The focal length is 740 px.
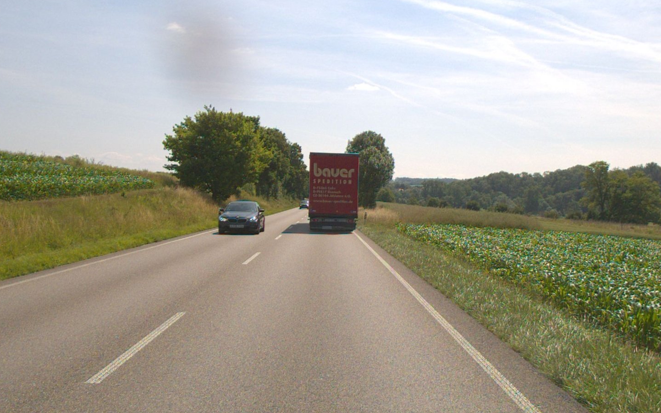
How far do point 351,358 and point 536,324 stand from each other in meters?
3.07

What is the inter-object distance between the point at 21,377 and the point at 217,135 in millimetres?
58892

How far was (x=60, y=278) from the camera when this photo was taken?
14259mm

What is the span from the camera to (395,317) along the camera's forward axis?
10.0m

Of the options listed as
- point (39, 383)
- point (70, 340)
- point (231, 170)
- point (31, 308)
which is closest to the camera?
point (39, 383)

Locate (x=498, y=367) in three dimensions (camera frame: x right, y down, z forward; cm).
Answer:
(158, 144, 694)

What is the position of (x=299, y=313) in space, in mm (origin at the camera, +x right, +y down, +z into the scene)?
(-434, 1407, 10212)

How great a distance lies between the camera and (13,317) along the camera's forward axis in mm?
9556

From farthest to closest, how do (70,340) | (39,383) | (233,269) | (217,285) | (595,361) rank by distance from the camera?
(233,269) > (217,285) > (70,340) > (595,361) > (39,383)

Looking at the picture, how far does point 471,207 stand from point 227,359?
57949 mm

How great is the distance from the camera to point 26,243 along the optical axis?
64.5 ft

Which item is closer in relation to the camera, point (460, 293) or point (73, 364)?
point (73, 364)

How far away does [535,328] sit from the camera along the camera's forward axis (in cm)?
887

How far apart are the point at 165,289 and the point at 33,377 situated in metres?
6.28

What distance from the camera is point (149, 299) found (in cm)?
1146

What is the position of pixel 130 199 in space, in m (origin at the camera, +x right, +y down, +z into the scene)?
(-11.12, -0.36, 41.22)

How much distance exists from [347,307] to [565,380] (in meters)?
4.67

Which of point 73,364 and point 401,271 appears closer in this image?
point 73,364

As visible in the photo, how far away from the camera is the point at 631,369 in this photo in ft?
21.2

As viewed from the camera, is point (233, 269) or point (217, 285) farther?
point (233, 269)

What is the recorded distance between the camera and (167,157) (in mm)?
70582

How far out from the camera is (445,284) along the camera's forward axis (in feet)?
43.9

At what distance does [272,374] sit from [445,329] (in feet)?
10.1
